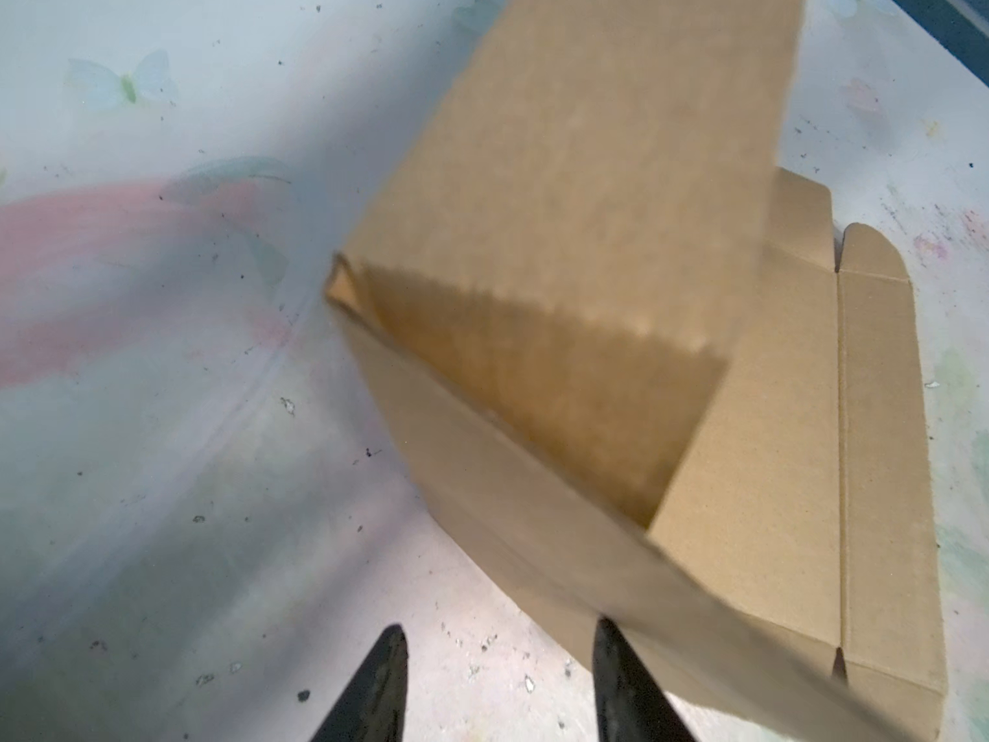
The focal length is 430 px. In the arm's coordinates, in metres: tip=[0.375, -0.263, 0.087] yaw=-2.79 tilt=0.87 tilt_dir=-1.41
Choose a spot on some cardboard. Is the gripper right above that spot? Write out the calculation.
Cardboard: at (562, 278)
Where the gripper would land: (446, 614)
Error right in the picture: about -0.006 m (as if seen from straight overhead; perspective puts the point's pixel right of the landing spot)
Error up in the picture: about 0.043 m
Picture right, in the arm's axes = (cos(yaw), sin(yaw)) = (cos(-2.79), sin(-2.79)) = (-0.939, -0.344)
Picture up, in the arm's axes = (-sin(yaw), cos(yaw)) = (0.344, -0.939)
Move = error right * picture right + error up * picture up = -0.006 * (-0.939, -0.344) + 0.043 * (0.344, -0.939) = (0.020, -0.038) m
Goal = tip + move = (0.375, -0.263) + (0.020, -0.038) = (0.395, -0.301) m
Distance to move = sqrt(0.020^2 + (-0.038)^2) = 0.043 m
Lined up (within 0.02 m)? 0.043 >= 0.02, so no
